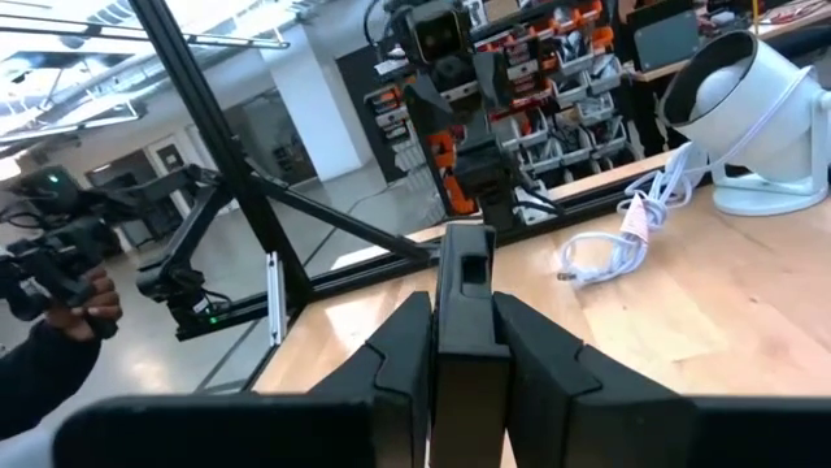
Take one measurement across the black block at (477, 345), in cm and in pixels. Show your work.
True span ~ 1.4 cm
Edges: (436, 344), (508, 347)
Span in pixels = sqrt((508 - 436)**2 + (347 - 344)**2) = 72 px
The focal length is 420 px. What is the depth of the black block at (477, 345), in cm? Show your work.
Distance = focal length * true span / span in pixels = 420 * 1.4 / 72 = 8.2 cm
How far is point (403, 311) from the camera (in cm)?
9.1
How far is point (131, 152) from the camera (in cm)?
466.0
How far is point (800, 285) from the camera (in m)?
0.340
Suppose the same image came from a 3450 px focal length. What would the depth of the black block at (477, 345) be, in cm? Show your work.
Distance = focal length * true span / span in pixels = 3450 * 1.4 / 72 = 67.1 cm
